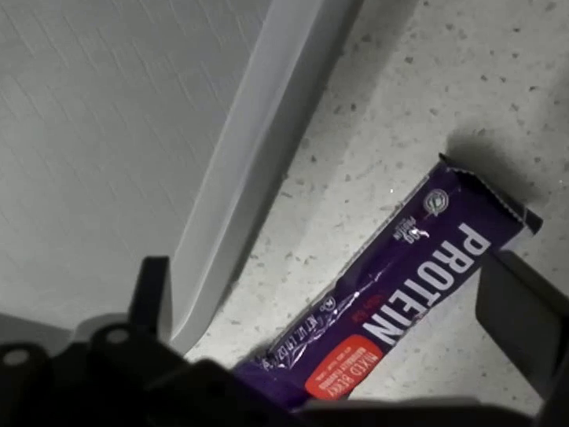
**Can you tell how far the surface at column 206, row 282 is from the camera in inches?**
9 inches

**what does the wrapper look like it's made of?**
Shiny plastic or foil film

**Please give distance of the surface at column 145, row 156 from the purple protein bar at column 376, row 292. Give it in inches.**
4 inches

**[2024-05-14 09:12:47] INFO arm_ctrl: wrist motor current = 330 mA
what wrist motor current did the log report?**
330 mA

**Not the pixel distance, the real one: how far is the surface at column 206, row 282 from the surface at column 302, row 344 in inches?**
2 inches

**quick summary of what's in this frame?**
A purple-wrapped mixed berry protein bar lies on a pale speckled surface next to a grey textured object with a raised rim, with dark gripper parts at the edges.

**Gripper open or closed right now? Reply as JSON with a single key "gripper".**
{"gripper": "open"}

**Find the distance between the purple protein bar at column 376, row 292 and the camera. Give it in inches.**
9 inches

